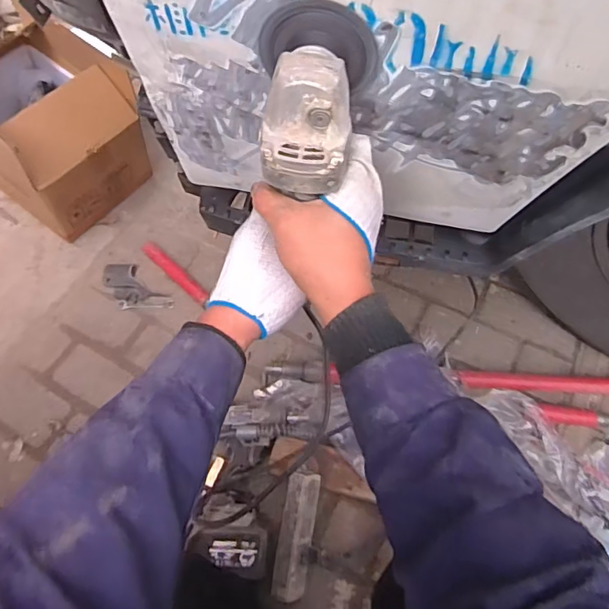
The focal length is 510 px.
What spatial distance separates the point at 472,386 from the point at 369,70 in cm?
70.4

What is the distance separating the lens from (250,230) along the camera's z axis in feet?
1.524

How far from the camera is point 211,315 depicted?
1.503 feet

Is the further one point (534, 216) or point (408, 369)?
point (534, 216)

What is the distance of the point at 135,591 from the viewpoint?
36.6cm

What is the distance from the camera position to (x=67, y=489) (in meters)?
0.372

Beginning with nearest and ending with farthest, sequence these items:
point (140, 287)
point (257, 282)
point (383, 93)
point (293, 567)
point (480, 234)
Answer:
point (383, 93), point (257, 282), point (480, 234), point (293, 567), point (140, 287)

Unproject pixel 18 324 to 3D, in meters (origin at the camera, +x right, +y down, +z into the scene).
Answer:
(-0.583, 0.030, 1.107)

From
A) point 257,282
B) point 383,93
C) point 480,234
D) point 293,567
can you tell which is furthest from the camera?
point 293,567

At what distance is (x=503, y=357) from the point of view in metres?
0.988

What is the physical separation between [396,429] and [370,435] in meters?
0.023

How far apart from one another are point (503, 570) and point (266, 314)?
0.247 meters

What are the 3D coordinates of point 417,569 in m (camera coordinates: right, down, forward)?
(0.072, 0.161, 0.349)

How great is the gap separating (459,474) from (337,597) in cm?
61.1

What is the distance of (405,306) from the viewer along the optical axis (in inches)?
41.26

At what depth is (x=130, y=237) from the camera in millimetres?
1185

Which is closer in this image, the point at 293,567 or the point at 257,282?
the point at 257,282

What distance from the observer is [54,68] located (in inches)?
44.86

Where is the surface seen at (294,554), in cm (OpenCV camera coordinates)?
(-1.1, 35.9, 83.1)

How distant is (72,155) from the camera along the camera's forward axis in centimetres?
98.8

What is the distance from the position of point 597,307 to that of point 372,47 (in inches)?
27.26

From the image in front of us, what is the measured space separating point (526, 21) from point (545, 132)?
10.7 centimetres

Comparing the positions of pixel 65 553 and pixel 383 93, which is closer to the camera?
pixel 65 553
